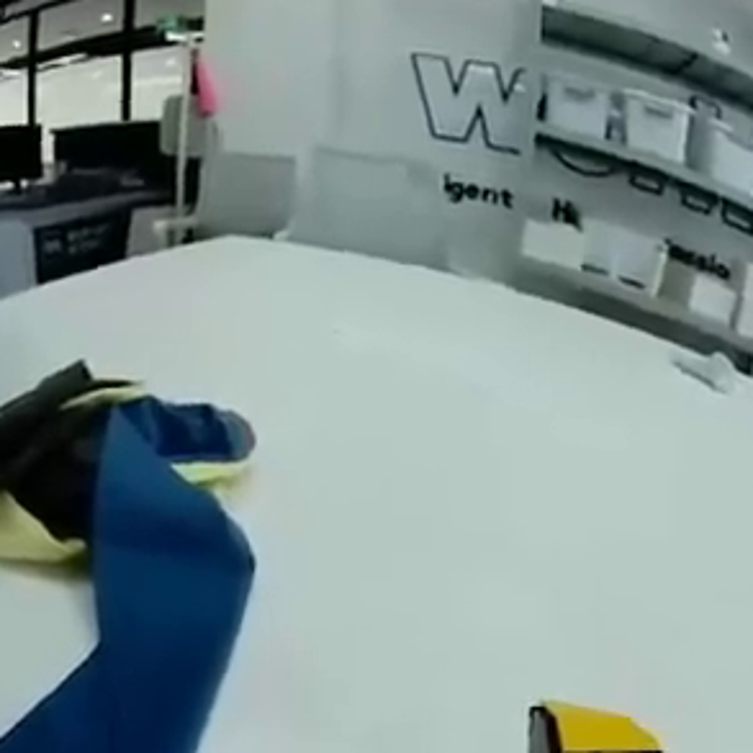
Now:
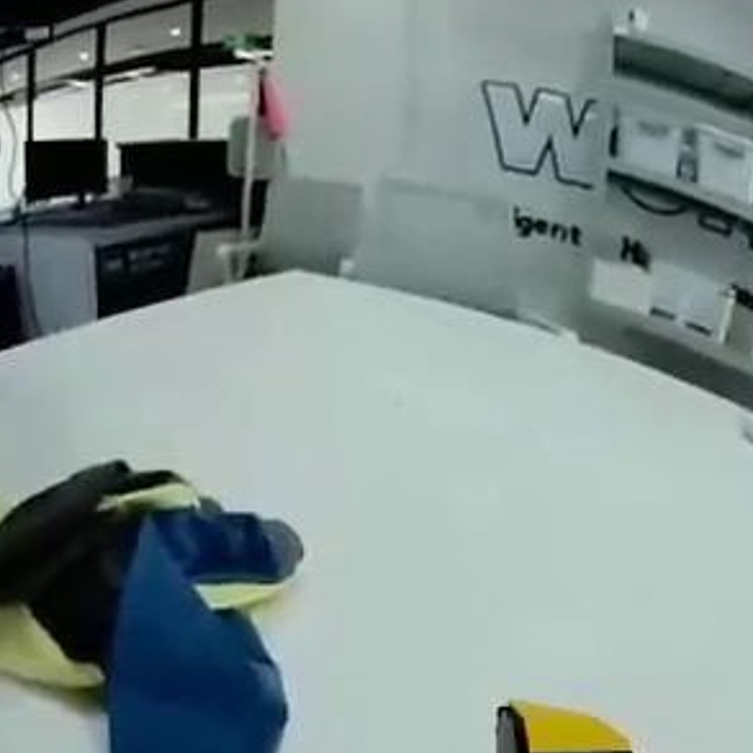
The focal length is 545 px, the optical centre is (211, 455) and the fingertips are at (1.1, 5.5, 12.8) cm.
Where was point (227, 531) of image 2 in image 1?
[186, 420]
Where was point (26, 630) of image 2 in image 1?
[11, 514]
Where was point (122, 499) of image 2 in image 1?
[87, 397]
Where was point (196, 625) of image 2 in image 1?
[167, 488]
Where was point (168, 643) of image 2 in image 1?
[143, 505]
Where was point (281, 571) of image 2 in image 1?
[237, 453]
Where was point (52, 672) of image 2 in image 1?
[37, 549]
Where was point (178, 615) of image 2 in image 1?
[150, 489]
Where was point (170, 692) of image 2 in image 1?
[148, 550]
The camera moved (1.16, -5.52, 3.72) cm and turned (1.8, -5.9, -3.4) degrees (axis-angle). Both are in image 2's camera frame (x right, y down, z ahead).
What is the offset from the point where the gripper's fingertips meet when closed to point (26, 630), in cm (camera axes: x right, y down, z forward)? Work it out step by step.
Same point in image 1: (11, 514)
Lens distortion: too large to triangulate
Depth by eye ~ 26.1 cm
Right of the camera ~ -9.6 cm
Down from the camera ~ 9.1 cm
From the fingertips = (right, down, depth) - fingertips = (-9.6, 9.1, 26.1) - (1.1, 5.5, 12.8) = (-10.7, 3.6, 13.3) cm
Between the fingers? no
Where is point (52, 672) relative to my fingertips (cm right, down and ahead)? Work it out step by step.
Same point in image 1: (37, 549)
Lens distortion: too large to triangulate
Depth by eye ~ 25.1 cm
Right of the camera ~ -8.0 cm
Down from the camera ~ 10.9 cm
From the fingertips = (right, down, depth) - fingertips = (-8.0, 10.9, 25.1) - (1.1, 5.5, 12.8) = (-9.1, 5.4, 12.3) cm
Between the fingers? no
